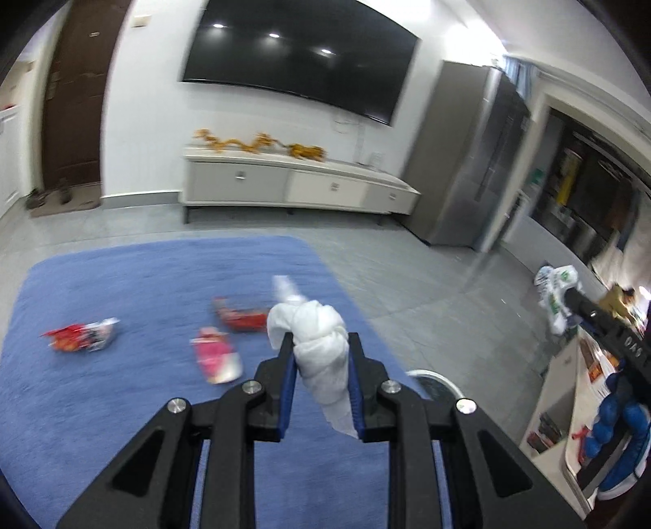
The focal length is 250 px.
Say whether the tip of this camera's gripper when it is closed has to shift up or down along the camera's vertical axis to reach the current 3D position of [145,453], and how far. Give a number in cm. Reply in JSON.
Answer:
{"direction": "down", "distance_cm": 1.6}

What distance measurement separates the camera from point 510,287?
202.6cm

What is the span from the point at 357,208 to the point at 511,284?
74.08 inches

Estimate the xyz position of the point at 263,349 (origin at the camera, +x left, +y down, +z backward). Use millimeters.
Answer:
(72, 92, -292)

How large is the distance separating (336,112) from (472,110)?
110.8 centimetres

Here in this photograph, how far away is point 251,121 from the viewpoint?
1.318m

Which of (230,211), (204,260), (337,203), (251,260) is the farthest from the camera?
(337,203)

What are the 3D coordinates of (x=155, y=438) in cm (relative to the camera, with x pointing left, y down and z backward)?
(4.9, 4.8, -4.9)

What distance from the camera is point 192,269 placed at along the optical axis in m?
0.359

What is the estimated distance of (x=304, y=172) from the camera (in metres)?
1.454

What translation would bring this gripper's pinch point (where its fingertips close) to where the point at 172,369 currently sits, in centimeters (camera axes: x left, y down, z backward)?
(16.8, 7.2, -9.8)

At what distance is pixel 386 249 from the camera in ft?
5.677

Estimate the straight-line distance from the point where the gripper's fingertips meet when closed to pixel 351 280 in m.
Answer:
1.190

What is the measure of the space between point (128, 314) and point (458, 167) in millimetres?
2133

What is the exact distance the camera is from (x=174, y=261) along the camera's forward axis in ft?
1.178

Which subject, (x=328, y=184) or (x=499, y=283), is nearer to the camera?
(x=328, y=184)

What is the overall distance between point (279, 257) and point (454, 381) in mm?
958

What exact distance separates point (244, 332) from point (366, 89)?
184.0cm

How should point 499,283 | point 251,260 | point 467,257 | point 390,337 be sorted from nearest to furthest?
point 251,260 < point 390,337 < point 499,283 < point 467,257

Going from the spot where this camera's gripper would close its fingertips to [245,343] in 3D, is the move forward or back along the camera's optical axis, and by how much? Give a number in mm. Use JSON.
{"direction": "forward", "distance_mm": 160}

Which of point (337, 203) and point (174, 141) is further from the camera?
point (337, 203)

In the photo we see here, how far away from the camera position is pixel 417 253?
1.857 meters

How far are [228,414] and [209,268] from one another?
35.3 cm

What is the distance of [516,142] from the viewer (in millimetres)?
1668

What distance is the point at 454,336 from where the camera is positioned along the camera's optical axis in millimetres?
1171

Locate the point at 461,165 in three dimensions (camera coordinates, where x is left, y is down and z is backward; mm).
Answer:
(-1103, -862, -1617)

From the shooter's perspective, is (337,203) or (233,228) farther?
(337,203)
